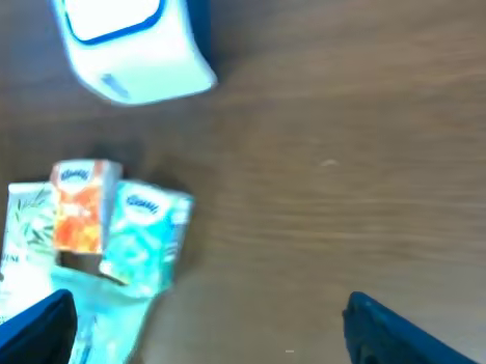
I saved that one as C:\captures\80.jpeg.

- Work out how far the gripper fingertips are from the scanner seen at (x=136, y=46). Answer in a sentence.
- It's 0.17 metres.
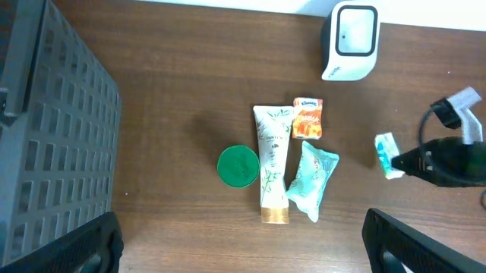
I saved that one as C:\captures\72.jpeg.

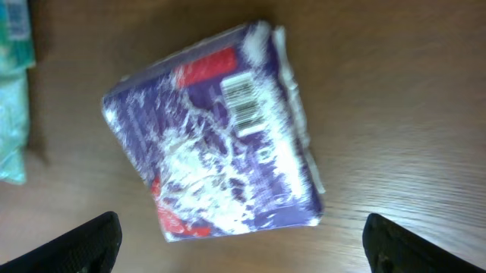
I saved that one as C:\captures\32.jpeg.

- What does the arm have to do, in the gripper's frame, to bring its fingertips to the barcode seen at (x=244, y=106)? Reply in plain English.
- Looks like 0.00 metres to the right, 0.03 metres up and 0.06 metres forward.
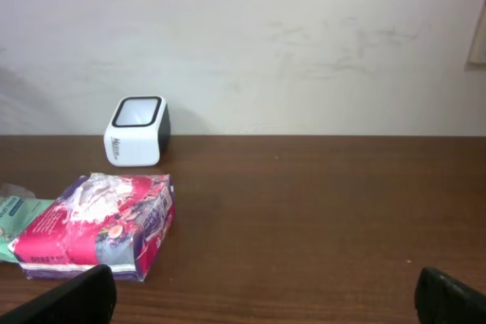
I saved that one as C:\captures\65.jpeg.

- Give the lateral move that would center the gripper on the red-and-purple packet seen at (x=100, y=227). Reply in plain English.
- 0.16 metres to the left to line up with the red-and-purple packet seen at (x=100, y=227).
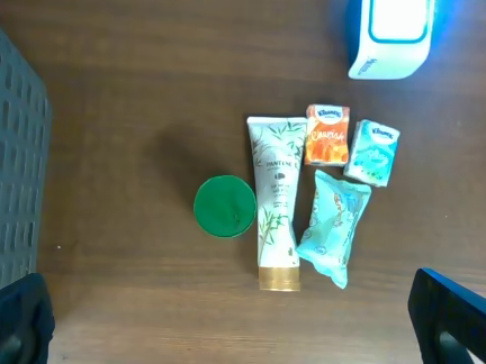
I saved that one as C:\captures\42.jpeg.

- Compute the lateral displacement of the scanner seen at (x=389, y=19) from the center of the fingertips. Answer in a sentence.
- That's 0.19 metres to the right.
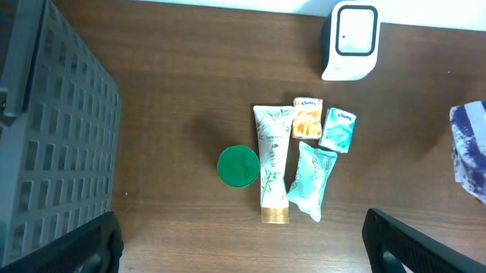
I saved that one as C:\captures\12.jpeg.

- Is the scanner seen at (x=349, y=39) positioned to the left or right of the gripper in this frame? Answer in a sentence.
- Pretty sure it's right.
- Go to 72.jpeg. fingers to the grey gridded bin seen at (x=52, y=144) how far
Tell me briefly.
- Close to 0.26 metres.
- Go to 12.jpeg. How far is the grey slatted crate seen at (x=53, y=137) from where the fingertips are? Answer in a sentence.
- It measures 0.26 metres.
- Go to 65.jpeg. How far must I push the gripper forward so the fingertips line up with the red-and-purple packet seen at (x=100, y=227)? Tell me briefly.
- Approximately 0.17 metres.
